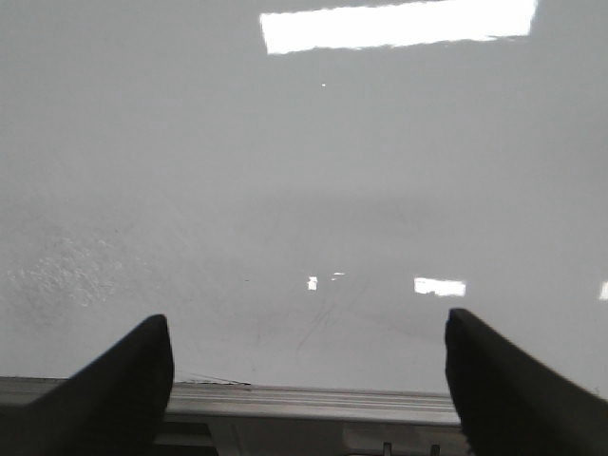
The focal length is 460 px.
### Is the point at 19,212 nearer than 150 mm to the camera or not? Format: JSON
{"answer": false}

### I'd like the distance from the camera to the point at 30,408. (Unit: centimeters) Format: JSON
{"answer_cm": 7.3}

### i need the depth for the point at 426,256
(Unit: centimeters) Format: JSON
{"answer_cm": 30.1}

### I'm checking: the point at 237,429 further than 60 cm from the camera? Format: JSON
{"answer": false}

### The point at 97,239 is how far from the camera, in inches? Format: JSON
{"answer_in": 13.1}

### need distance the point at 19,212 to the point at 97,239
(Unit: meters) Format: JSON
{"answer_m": 0.064}

